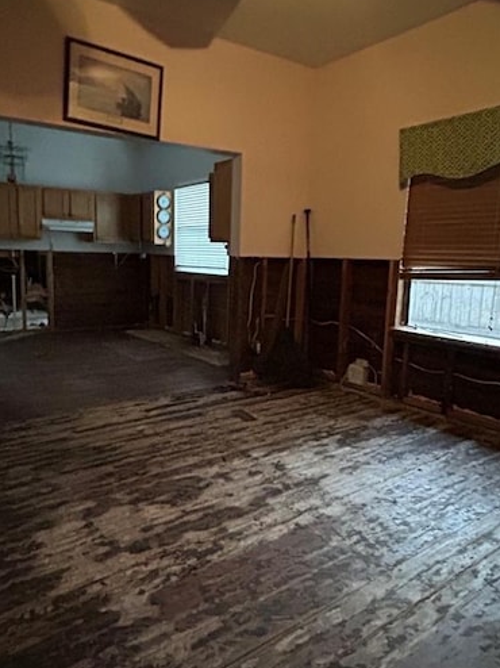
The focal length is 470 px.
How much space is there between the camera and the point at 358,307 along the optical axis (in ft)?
15.1

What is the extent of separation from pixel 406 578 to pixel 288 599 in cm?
52

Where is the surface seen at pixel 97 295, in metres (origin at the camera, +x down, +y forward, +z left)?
(-0.69, 7.96, 2.68)

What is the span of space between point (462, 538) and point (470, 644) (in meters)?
0.66

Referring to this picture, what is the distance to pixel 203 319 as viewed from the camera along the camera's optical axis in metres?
6.86

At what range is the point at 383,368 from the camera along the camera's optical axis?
4387 mm

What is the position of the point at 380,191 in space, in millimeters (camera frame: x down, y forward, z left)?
(-1296, 4303, -1155)

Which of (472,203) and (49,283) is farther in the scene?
(49,283)

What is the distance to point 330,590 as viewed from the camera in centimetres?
188

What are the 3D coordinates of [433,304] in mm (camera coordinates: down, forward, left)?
(-261, 4189, -1562)

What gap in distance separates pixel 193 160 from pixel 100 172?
1874 mm

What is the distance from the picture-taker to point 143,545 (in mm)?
2053

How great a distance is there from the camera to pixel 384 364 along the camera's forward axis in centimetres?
436

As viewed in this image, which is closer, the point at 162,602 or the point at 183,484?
the point at 162,602

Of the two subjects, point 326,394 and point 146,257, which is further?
point 146,257

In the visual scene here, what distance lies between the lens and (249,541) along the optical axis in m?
2.15

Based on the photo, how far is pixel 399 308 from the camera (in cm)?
429

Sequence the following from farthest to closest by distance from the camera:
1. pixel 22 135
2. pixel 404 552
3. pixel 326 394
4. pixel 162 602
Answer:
pixel 22 135 → pixel 326 394 → pixel 404 552 → pixel 162 602

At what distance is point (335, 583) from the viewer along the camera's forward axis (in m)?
1.92

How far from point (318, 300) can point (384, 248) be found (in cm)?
92

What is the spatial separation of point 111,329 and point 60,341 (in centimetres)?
134

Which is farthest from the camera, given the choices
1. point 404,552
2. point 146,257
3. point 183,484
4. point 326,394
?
point 146,257

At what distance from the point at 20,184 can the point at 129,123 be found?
4.38 metres
